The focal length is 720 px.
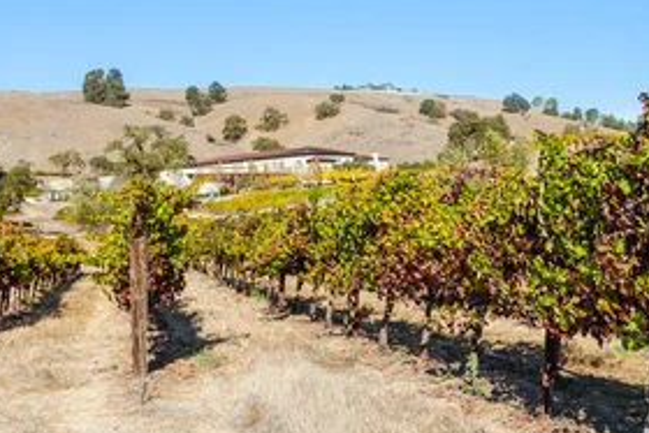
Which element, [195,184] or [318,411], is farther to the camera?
[195,184]

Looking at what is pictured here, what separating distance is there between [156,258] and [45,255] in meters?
13.3

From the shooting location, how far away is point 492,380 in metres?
14.3

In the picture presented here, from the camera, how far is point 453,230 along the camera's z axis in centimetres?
1423

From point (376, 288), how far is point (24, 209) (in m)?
70.9

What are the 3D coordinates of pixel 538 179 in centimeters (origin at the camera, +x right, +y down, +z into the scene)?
(346, -59, 1115)

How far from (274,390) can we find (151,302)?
6.91 m

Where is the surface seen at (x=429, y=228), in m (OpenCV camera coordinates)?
(2.30, 0.25, 15.27)

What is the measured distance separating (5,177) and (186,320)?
4480 centimetres

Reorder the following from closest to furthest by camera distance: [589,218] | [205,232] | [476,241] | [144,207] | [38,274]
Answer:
[589,218] < [476,241] < [144,207] < [38,274] < [205,232]

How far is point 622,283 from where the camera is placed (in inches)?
353

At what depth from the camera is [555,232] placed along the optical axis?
10.6 metres

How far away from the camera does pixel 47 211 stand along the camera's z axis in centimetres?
8437

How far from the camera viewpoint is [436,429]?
1107 centimetres

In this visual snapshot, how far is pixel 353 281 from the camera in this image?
64.7ft

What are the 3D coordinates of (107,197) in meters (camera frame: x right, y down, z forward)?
(-4.72, -0.43, 17.11)

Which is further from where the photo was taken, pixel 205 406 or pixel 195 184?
pixel 195 184

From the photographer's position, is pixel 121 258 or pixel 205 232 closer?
pixel 121 258

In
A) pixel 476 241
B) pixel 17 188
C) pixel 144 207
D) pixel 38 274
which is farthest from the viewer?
pixel 17 188

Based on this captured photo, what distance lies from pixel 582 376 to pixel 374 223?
6883mm

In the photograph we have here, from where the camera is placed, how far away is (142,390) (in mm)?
14390

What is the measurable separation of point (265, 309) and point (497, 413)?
678 inches

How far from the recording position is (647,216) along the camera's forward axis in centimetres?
890
